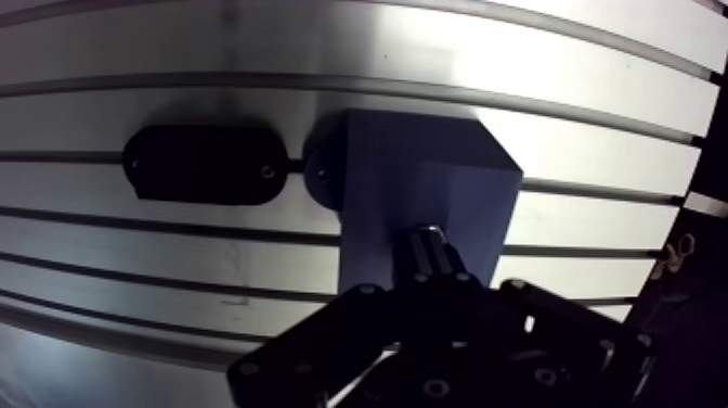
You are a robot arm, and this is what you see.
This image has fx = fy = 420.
### What's the distance to the bolt located at (430, 244) from the camera position?
A: 4.5 cm
B: 10.6 cm
C: 16.3 cm
D: 6.9 cm
C

### Is it more than 23 cm from the camera to the block located at (425, 179)?
A: No
B: Yes
A

### How much distance separates the camera from point (49, 53)?
A: 19.8 cm
B: 30.8 cm
A

### From where the camera sits, does point (597, 282) lie nearer than point (634, 168)?
A: No
B: Yes
A

